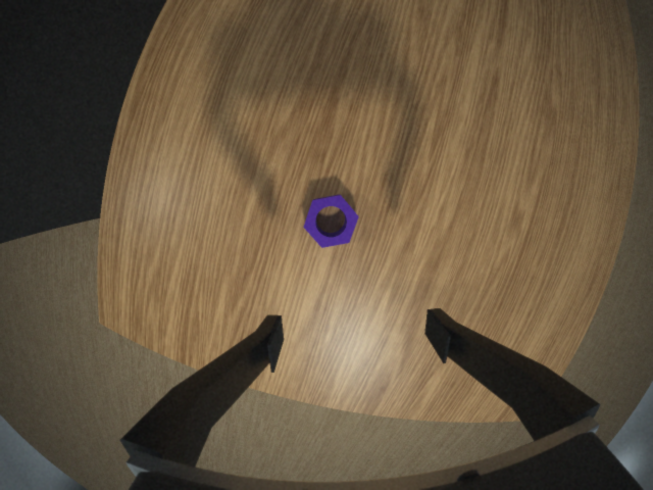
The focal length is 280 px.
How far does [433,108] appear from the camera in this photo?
0.594 feet

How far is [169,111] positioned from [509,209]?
11.27 inches

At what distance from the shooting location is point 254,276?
0.682 feet

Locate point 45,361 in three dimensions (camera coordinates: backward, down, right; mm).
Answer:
(-1193, 872, -2098)

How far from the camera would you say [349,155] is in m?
0.189

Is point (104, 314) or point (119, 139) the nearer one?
point (119, 139)

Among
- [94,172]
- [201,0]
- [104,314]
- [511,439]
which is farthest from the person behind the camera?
[511,439]

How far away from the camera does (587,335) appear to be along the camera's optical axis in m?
1.151

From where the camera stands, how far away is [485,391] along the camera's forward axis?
0.239 metres

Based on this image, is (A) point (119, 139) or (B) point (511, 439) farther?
(B) point (511, 439)

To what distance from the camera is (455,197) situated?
7.70 inches

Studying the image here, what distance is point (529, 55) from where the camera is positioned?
166 millimetres

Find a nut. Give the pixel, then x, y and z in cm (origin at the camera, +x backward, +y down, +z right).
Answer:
(331, 236), at (-18.8, -0.6, 0.3)

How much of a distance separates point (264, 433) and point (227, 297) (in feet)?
4.672

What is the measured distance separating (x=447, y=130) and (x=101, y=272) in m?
0.327

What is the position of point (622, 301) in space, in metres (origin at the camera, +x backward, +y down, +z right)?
(-1.114, 0.389, 2.036)

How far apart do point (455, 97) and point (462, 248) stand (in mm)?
119

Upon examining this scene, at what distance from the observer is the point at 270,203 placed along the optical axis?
196 mm
